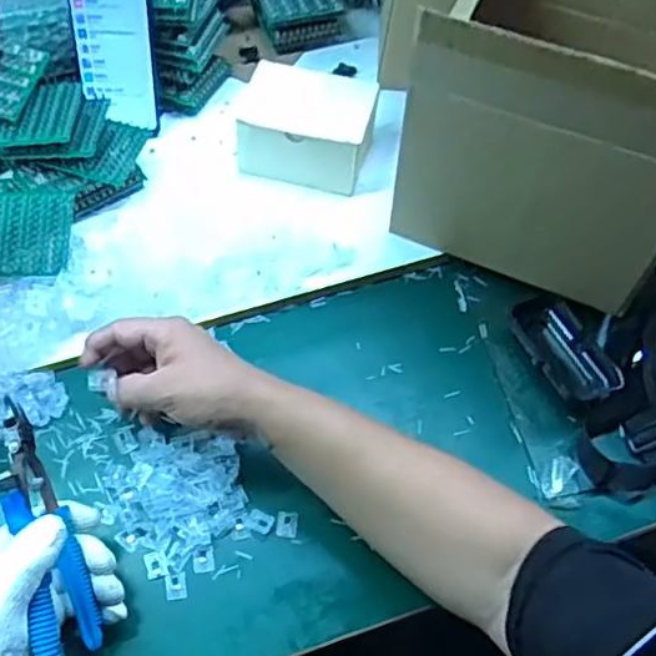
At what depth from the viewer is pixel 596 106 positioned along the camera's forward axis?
51.7cm

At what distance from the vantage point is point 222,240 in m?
0.653

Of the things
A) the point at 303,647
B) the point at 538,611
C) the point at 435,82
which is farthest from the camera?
the point at 435,82

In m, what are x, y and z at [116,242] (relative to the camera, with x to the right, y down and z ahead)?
(-0.195, -0.077, 0.650)

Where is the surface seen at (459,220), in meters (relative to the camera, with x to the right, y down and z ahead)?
(0.115, -0.092, 0.658)

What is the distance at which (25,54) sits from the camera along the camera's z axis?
68.3 centimetres

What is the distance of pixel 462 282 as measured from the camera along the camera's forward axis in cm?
69.0

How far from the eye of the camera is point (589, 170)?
56.7cm

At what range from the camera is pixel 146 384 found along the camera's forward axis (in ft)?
1.628

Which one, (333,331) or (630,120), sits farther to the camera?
(333,331)

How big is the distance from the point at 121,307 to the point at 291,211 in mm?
199

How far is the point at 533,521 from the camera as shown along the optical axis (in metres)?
0.461

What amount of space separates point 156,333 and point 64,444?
5.56 inches

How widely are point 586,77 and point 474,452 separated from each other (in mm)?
285

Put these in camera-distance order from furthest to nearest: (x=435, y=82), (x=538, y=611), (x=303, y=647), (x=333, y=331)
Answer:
(x=333, y=331)
(x=435, y=82)
(x=303, y=647)
(x=538, y=611)

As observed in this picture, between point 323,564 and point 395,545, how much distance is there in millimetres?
71

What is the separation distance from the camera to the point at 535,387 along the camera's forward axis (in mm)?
630

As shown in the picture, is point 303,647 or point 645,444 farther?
point 645,444

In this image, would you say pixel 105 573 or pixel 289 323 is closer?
pixel 105 573

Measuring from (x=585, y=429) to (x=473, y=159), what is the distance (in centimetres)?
23.7

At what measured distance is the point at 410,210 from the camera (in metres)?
0.665

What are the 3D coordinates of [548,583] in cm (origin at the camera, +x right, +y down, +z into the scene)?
(14.0, 16.3, 43.8)

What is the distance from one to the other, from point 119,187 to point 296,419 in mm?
332
